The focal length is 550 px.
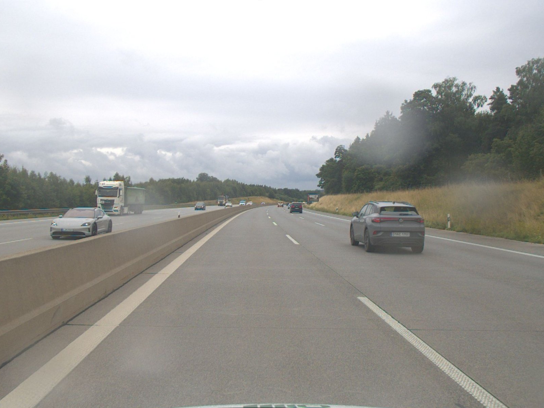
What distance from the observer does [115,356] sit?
17.7 feet

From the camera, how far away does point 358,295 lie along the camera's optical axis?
9.25m

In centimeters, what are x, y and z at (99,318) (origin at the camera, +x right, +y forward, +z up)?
(-223, 704, -141)

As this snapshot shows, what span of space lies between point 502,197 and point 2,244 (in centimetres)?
3513

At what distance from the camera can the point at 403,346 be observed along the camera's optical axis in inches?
237

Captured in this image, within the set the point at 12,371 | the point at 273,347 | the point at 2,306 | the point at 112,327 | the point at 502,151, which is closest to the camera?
the point at 12,371

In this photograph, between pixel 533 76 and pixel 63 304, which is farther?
pixel 533 76

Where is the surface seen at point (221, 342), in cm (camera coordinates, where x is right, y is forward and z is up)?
(-56, 599, -144)

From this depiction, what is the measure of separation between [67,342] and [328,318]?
3362mm

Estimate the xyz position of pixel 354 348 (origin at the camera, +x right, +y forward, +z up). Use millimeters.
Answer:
(865, 5836, -1458)

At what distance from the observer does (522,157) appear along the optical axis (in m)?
54.9

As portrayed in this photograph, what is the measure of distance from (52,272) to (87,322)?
0.76 meters

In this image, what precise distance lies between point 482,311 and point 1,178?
2312 inches

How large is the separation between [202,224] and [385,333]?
70.6 feet

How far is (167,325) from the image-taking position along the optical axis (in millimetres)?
6708

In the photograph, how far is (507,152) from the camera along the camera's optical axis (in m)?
65.8

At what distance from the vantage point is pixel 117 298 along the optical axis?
8592 mm

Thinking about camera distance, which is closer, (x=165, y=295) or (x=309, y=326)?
(x=309, y=326)

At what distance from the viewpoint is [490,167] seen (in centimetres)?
6764

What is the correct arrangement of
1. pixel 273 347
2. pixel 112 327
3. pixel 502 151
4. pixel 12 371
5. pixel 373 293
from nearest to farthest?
1. pixel 12 371
2. pixel 273 347
3. pixel 112 327
4. pixel 373 293
5. pixel 502 151

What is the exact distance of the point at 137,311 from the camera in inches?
298

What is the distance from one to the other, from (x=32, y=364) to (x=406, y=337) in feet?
13.1

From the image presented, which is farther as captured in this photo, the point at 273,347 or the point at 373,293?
the point at 373,293
